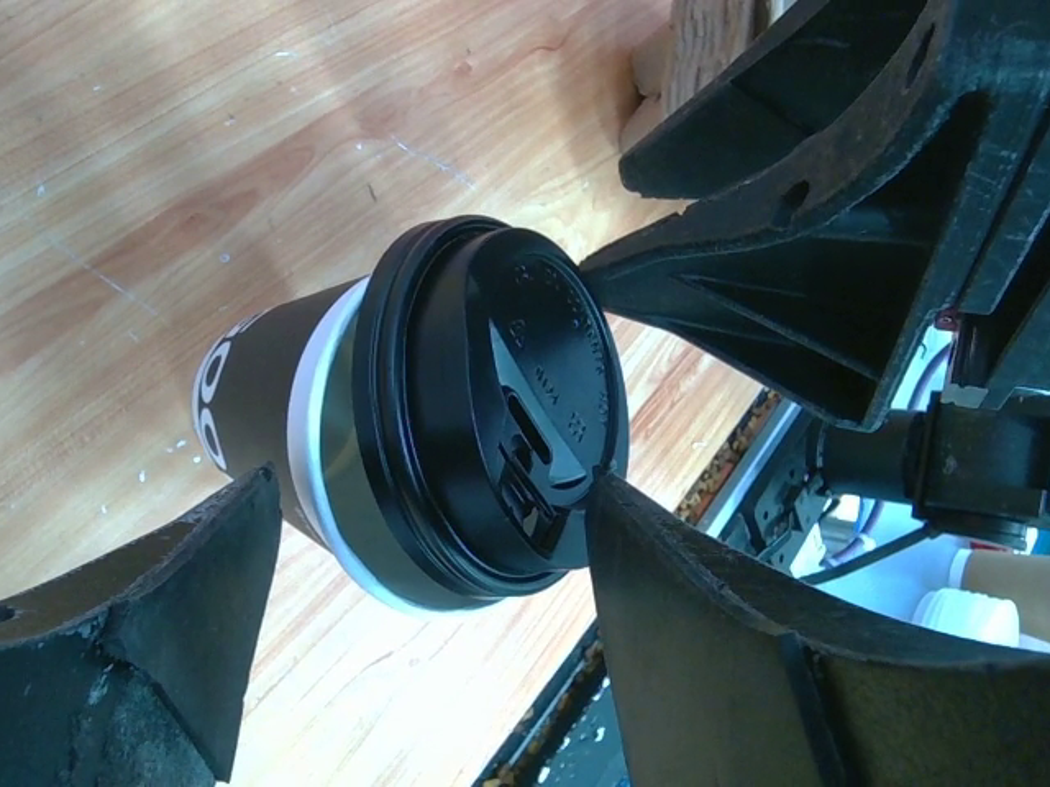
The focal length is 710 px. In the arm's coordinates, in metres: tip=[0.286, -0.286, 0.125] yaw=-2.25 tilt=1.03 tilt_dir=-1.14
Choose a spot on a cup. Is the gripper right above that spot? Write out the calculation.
Cup: at (470, 427)
Going straight down, the gripper lands at: (432, 483)
Gap right in the image ≈ -0.004 m
Gap up in the image ≈ 0.013 m
Image right, in the arm's axes = (cos(yaw), sin(yaw)) = (cos(-2.25), sin(-2.25)) = (-0.628, -0.778)
Image up, in the arm's axes = (-sin(yaw), cos(yaw)) = (0.778, -0.628)
Move = gap right × image right + gap up × image up = -0.004 × (-0.628, -0.778) + 0.013 × (0.778, -0.628) = (0.013, -0.005) m
New position = tip + move = (0.286, -0.286) + (0.013, -0.005) = (0.299, -0.291) m
Length of the move = √(0.013² + (-0.005)²) = 0.014 m
Lined up (within 0.02 m)? 0.014 < 0.02, so yes
